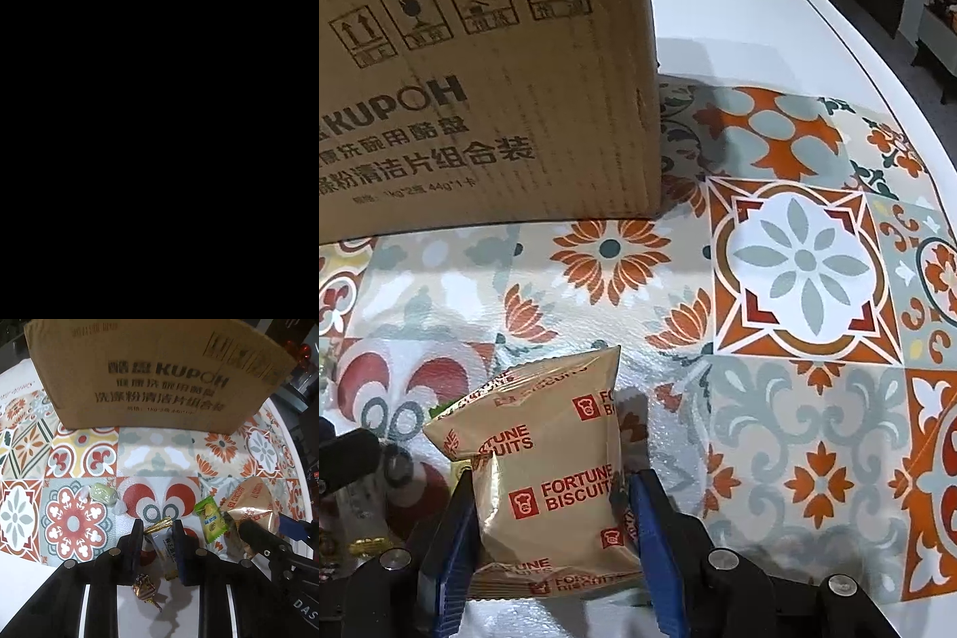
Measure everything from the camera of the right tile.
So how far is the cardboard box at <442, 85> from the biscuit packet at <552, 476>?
13 cm
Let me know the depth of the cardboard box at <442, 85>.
12 cm
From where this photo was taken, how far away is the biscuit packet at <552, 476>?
10 cm
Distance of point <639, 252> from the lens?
19 cm
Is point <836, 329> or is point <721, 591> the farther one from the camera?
point <836, 329>
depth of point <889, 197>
20 cm
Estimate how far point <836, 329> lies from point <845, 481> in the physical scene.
6 cm
